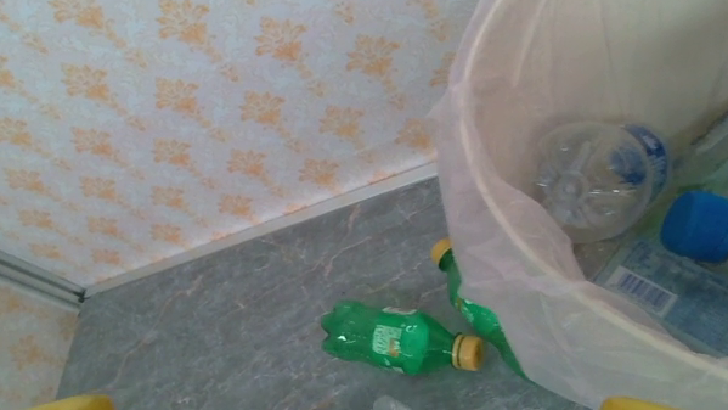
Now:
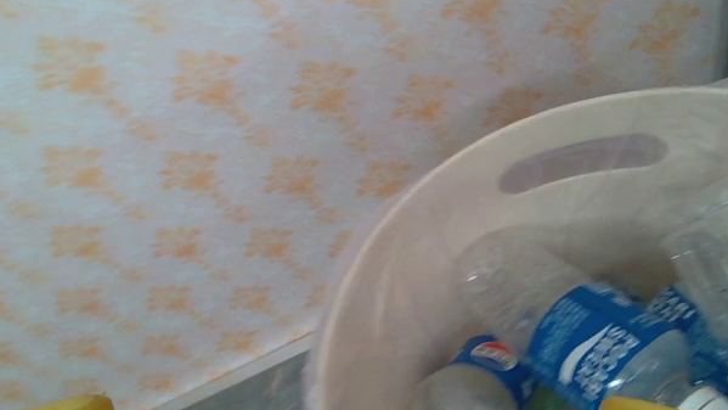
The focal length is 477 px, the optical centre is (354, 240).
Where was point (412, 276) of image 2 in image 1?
[561, 29]
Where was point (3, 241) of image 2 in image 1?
[116, 9]
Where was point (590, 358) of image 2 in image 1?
out of view
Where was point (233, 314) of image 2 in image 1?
[322, 139]
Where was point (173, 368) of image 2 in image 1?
[254, 192]
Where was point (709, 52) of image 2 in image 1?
out of view
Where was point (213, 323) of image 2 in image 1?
[300, 146]
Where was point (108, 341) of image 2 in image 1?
[199, 149]
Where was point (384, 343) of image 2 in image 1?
[520, 93]
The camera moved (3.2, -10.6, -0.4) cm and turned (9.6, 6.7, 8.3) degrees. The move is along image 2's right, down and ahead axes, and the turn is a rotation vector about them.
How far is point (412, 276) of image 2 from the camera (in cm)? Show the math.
Match in image 1: (561, 29)
Lens distortion: small
Corrected for the turn = (561, 29) rotated by (-9.6, -6.7, -8.3) degrees = (464, 104)
Parallax in y = 104 - 276 = -172 px
Pixels from centre = 104 - 240 = -136 px
Depth = (focal length · move down - pixels from centre · move ahead) / parallax = (477 · (-10.6) - (-136) · (-0.4)) / (-172) = (-5056.2 - 54.4) / (-172) = -5110.6 / (-172) = 29.7 cm
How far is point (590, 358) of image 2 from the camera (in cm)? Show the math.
Match in image 1: out of view, so can't triangulate
Estimated depth ≈ 22.6 cm
